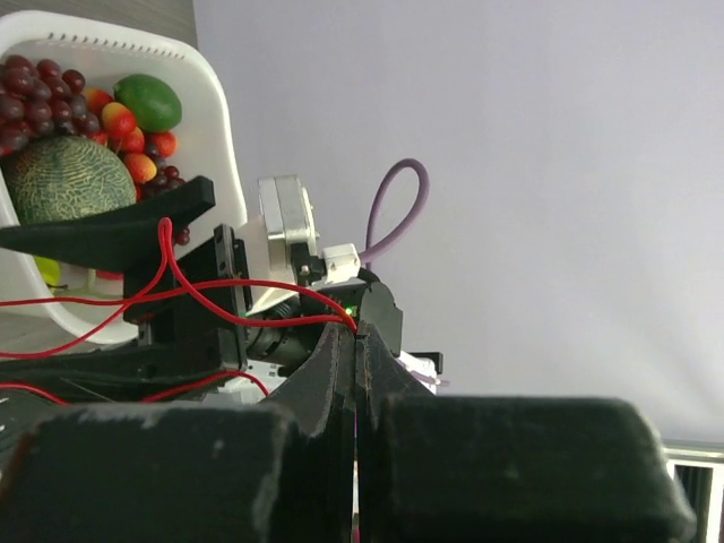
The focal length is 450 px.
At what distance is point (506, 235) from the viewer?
2.519 ft

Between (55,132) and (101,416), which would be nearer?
(101,416)

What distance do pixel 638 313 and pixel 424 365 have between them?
429 millimetres

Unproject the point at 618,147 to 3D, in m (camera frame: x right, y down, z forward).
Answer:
(0.405, -0.200, 0.698)

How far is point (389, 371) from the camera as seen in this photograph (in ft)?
0.314

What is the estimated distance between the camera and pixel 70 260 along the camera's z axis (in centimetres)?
27.9

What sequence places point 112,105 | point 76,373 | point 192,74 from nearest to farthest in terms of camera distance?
point 76,373 < point 112,105 < point 192,74

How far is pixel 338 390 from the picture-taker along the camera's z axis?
8.6 cm

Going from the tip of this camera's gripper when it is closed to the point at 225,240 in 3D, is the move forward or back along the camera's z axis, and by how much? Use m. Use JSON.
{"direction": "forward", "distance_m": 0.128}

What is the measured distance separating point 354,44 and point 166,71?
352mm

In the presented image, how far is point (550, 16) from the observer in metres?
0.687

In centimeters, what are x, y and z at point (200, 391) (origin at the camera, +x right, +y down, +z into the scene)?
(-8.7, 6.3, 23.6)

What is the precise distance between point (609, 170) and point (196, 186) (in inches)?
26.36

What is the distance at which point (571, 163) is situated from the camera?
719 mm

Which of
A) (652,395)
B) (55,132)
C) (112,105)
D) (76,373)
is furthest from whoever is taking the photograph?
(652,395)

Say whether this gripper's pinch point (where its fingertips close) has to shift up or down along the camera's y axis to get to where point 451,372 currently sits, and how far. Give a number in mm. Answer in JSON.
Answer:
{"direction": "down", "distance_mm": 169}

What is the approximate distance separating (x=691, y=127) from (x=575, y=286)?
0.966ft

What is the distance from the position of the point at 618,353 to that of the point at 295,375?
2.673 feet

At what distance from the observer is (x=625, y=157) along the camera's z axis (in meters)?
0.698

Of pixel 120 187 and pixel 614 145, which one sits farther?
pixel 614 145

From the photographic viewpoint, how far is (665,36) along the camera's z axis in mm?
654

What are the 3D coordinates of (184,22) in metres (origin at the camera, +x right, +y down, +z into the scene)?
(-0.309, -0.437, 0.763)

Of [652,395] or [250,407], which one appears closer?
[250,407]

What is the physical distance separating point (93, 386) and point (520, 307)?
2.283 ft

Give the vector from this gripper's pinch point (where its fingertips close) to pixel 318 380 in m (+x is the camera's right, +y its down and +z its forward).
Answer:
(-0.006, 0.004, -0.059)

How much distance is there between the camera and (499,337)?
0.805m

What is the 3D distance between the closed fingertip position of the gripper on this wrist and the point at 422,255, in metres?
0.673
